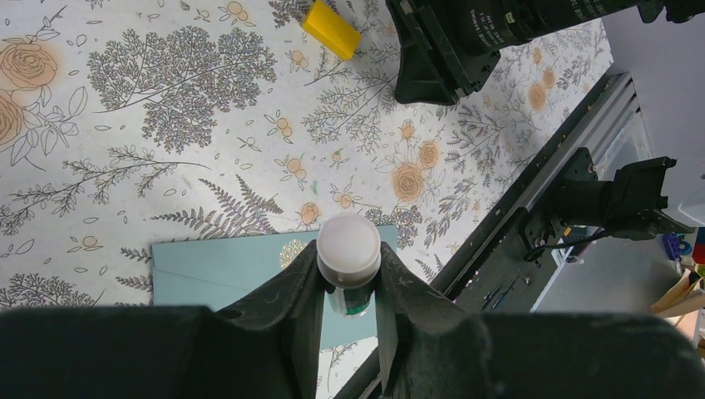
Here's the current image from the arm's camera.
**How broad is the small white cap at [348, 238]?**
~0.019 m

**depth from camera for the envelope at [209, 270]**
~0.273 m

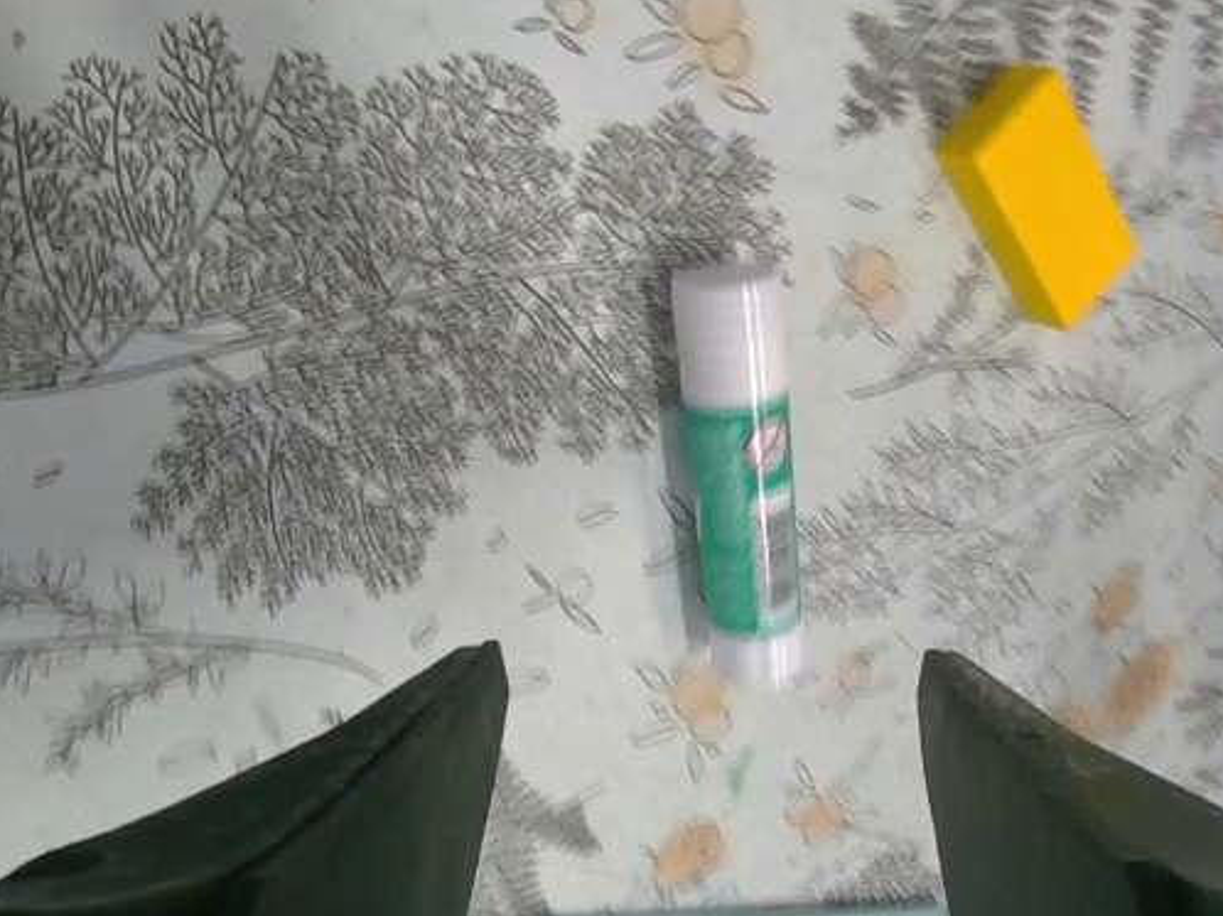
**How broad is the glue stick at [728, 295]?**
~0.019 m

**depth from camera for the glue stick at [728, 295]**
~0.184 m

